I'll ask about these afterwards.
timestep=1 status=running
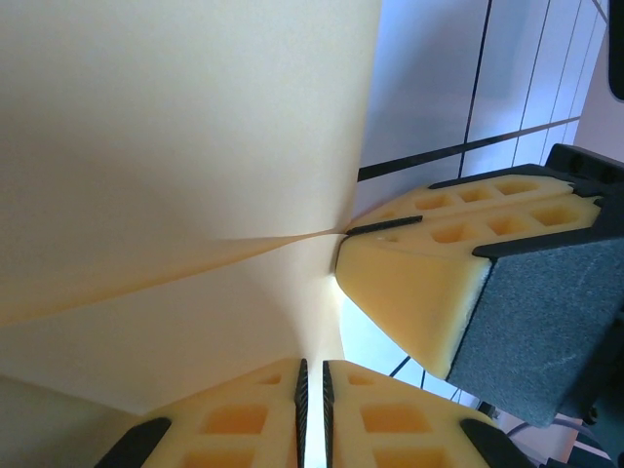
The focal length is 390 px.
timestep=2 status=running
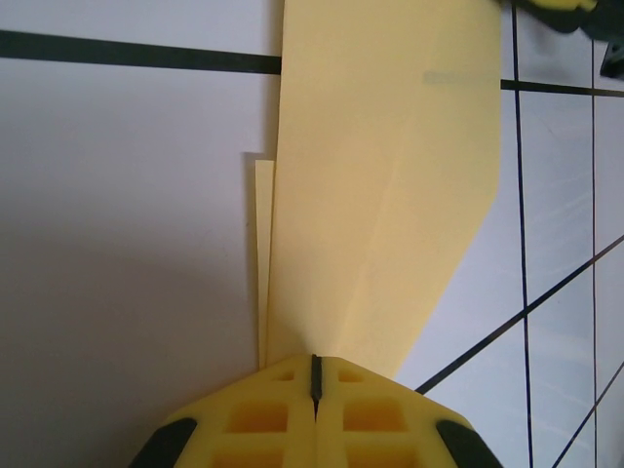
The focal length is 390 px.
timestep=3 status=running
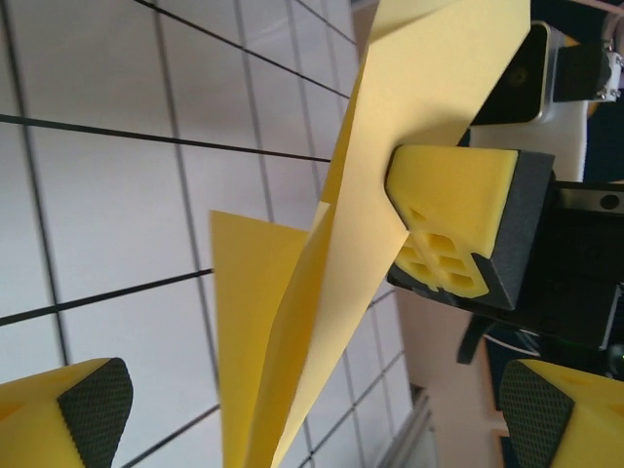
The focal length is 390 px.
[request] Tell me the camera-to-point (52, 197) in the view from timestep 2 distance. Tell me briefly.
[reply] The depth is 6.1 centimetres.
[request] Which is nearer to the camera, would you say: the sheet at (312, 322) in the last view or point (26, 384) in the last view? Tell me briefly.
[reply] It looks like point (26, 384) in the last view is nearer.
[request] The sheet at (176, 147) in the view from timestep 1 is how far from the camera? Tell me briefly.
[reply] Maybe 6.7 centimetres.
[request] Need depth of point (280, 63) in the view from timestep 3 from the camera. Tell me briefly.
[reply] It's 42.1 centimetres away.
